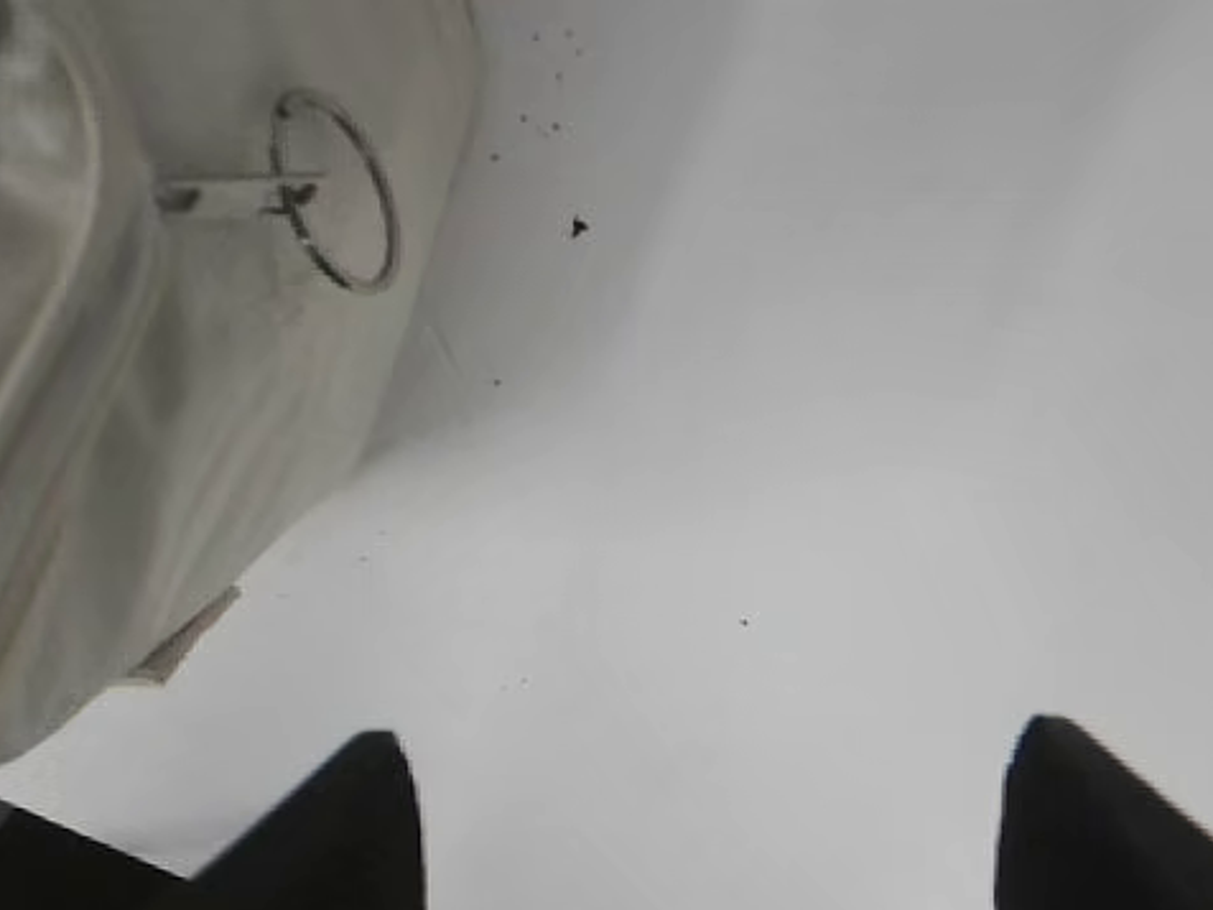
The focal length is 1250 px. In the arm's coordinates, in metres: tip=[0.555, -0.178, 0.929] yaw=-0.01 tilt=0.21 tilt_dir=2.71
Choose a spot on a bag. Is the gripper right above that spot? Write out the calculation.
Bag: pixel (184, 383)
Going straight down, the gripper lands at: (833, 450)
Error right in the picture ≈ -0.081 m
Error up in the picture ≈ 0.030 m
Picture right, in the arm's axes = (cos(yaw), sin(yaw)) = (cos(-0.01), sin(-0.01)) = (1.000, -0.010)
Picture up, in the arm's axes = (-sin(yaw), cos(yaw)) = (0.010, 1.000)
Move = error right × picture right + error up × picture up = -0.081 × (1.000, -0.010) + 0.030 × (0.010, 1.000) = (-0.081, 0.031) m
Goal = tip + move = (0.555, -0.178) + (-0.081, 0.031) = (0.474, -0.147) m
Length of the move = √((-0.081)² + 0.031²) = 0.087 m
Lined up (within 0.02 m)? 0.087 ≥ 0.02, so no
